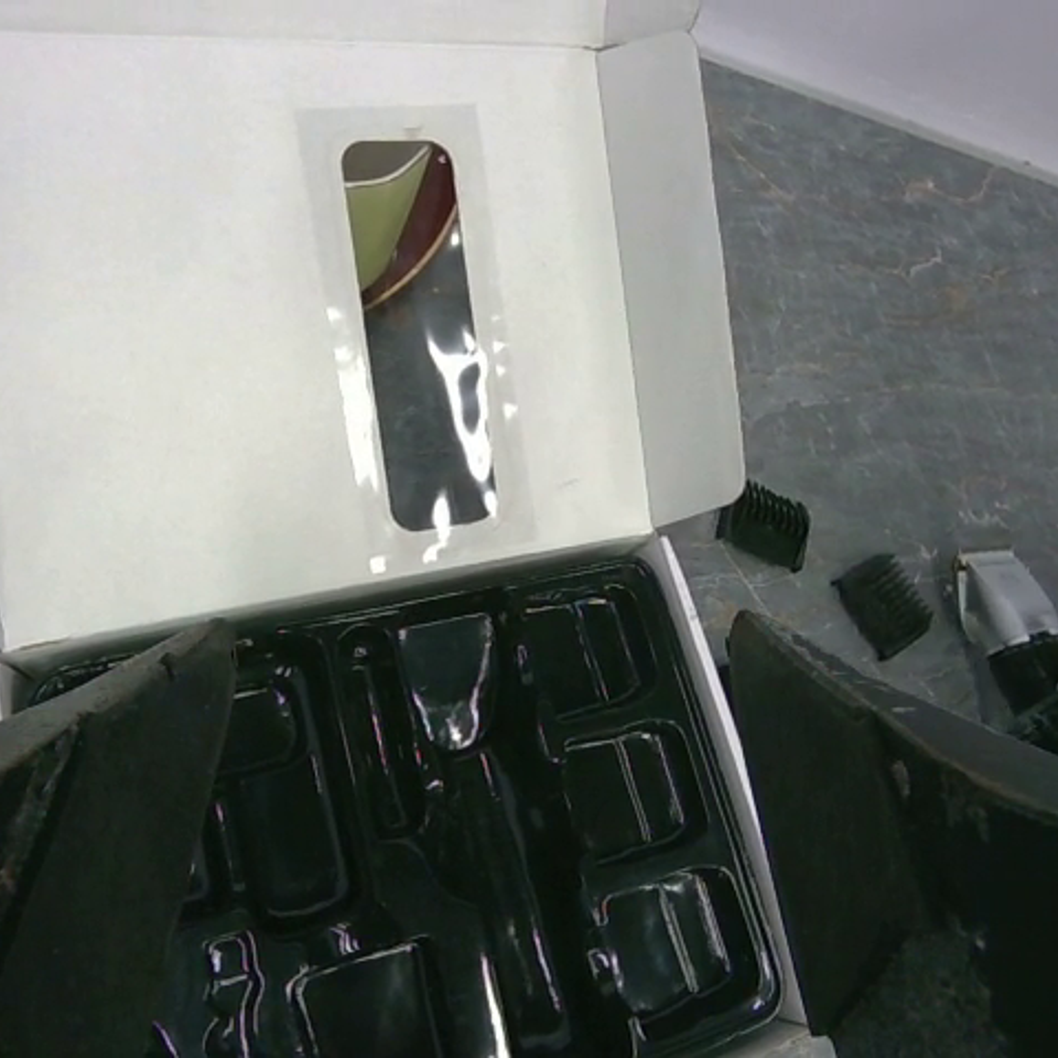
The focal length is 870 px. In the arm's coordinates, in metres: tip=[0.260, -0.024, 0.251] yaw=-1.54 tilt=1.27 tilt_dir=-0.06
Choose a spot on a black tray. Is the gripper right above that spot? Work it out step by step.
Black tray: pixel (470, 854)
Going straight down, the gripper lands at: (346, 770)
Error right in the image: about 0.048 m
Error up in the image: about -0.031 m
Image right, in the arm's axes = (cos(yaw), sin(yaw)) = (cos(-1.54), sin(-1.54)) = (0.031, -1.000)
Image up, in the arm's axes = (-sin(yaw), cos(yaw)) = (1.000, 0.031)
Move = error right * image right + error up * image up = 0.048 * (0.031, -1.000) + (-0.031) * (1.000, 0.031) = (-0.030, -0.049) m
New position = tip + move = (0.260, -0.024) + (-0.030, -0.049) = (0.230, -0.073) m
Length of the move = sqrt((-0.030)^2 + (-0.049)^2) = 0.057 m
Lined up (within 0.02 m)? 0.057 >= 0.02, so no
